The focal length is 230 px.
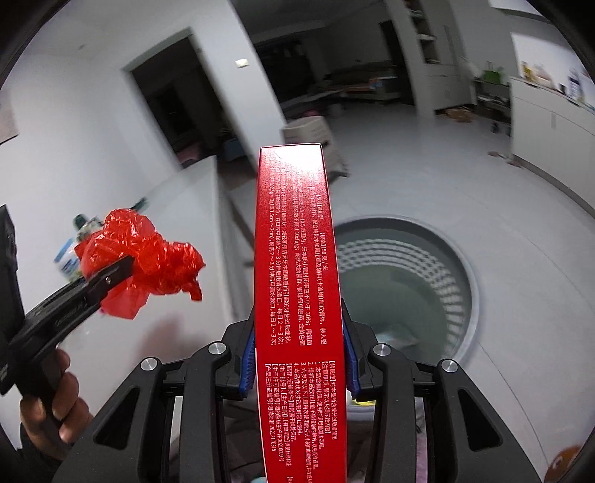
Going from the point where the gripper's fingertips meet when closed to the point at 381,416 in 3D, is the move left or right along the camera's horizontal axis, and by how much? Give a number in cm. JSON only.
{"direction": "right", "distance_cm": 2.2}

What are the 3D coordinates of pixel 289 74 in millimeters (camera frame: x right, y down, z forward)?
(-253, -5057, 5002)

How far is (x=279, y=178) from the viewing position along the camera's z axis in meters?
0.114

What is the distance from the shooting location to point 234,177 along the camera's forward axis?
112.74 inches

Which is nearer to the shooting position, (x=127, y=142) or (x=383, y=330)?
(x=383, y=330)

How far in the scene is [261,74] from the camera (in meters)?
1.656

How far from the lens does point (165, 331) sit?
257 millimetres

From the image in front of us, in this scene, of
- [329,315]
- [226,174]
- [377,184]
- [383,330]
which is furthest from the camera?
[226,174]

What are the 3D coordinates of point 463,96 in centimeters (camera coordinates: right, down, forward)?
(256.4, -245.2, 218.7)

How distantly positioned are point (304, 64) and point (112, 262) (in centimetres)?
723.8

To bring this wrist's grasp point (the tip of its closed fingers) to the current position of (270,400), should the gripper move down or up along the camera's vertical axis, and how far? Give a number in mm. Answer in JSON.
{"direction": "down", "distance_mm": 22}

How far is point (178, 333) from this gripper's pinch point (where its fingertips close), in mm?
203

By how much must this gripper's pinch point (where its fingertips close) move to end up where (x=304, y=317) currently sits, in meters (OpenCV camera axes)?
(0.001, -0.011, -0.040)

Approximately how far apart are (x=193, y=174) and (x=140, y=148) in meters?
1.555

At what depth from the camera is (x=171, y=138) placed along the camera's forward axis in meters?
4.330

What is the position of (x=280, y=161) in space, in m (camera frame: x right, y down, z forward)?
(-0.010, -0.050, 0.118)

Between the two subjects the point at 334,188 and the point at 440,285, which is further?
the point at 334,188

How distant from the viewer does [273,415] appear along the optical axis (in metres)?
0.074

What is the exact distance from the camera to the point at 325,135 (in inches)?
62.05

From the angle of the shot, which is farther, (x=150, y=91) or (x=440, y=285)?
(x=150, y=91)

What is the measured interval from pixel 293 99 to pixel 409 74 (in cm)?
380.8

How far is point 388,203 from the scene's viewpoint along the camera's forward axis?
1.439m

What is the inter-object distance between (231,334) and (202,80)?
18.402ft

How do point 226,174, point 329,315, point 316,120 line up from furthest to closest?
point 226,174
point 316,120
point 329,315

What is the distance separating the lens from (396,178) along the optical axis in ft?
5.329

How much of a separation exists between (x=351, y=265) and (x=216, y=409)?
341 millimetres

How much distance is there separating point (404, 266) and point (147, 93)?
5988mm
